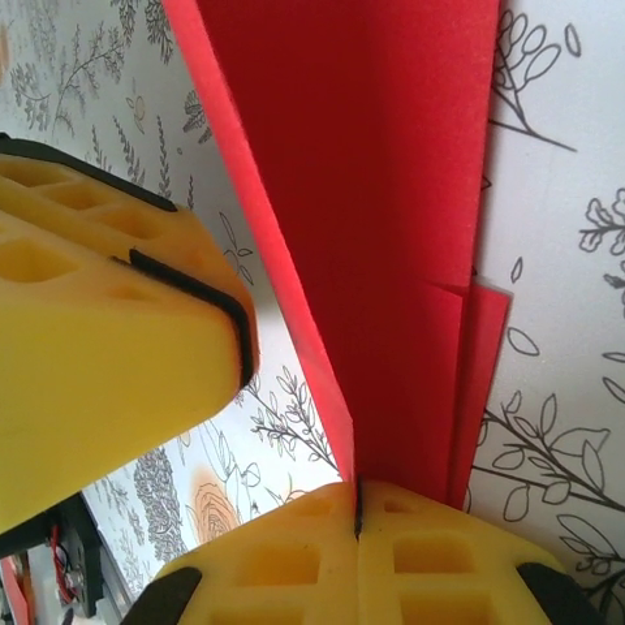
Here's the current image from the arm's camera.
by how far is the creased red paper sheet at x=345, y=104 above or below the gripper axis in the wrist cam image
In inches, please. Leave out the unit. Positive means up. +2.7
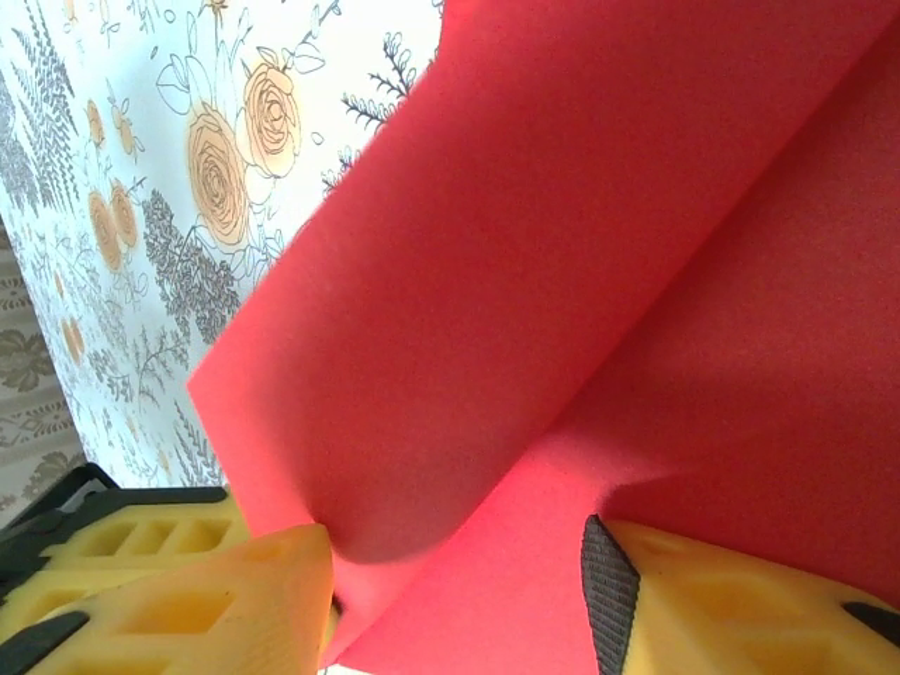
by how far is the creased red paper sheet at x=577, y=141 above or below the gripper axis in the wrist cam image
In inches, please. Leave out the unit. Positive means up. +2.6
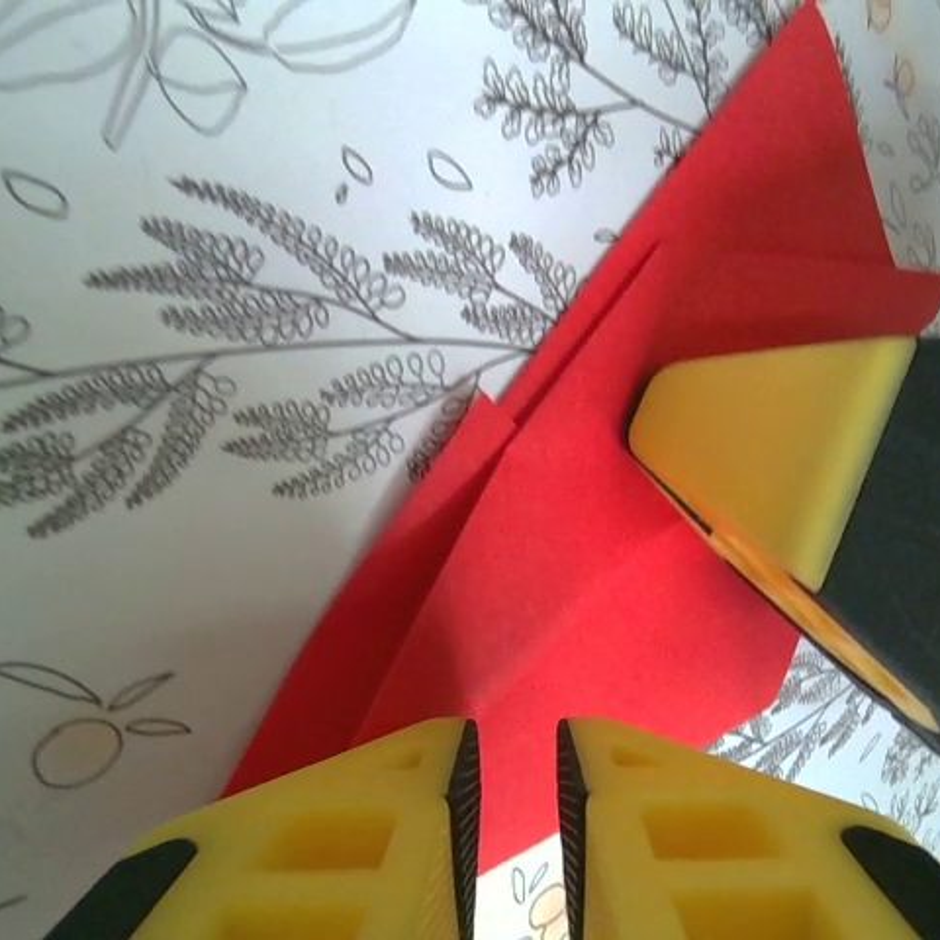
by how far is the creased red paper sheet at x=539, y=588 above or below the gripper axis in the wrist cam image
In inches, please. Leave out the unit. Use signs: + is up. +0.2
